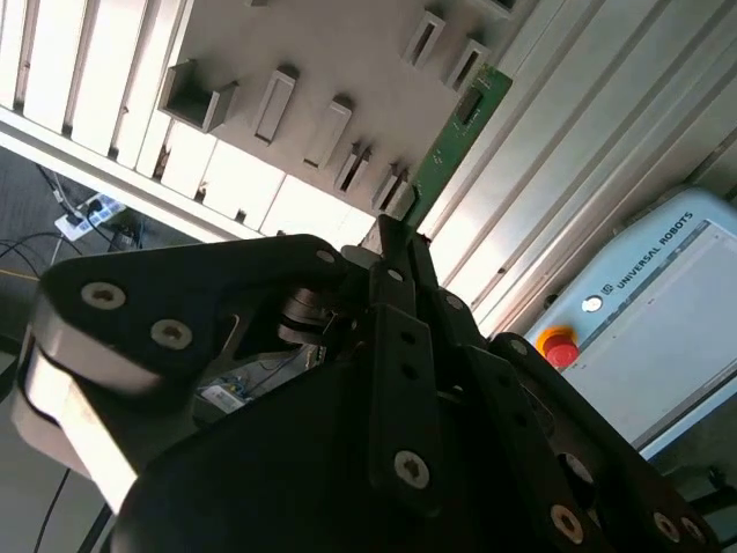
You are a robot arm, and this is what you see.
(1) What distance separates the spot at pixel (421,356) from the camera?
Solution: 0.09 meters
(2) What distance separates the spot at pixel (112,201) from the camera?
Solution: 1.29 meters
(3) What distance separates the spot at pixel (241,189) from the camera?
Solution: 0.40 meters
(4) What distance separates the spot at pixel (266,82) from the camera?
Solution: 0.35 meters
(5) What distance separates the spot at pixel (260,344) from the camera?
Solution: 0.11 meters
(6) What distance separates the spot at pixel (493,31) from the camera?
Solution: 0.33 meters
(7) Please tell me the depth of the spot at pixel (131,371) as seen from the camera.
Solution: 0.07 meters
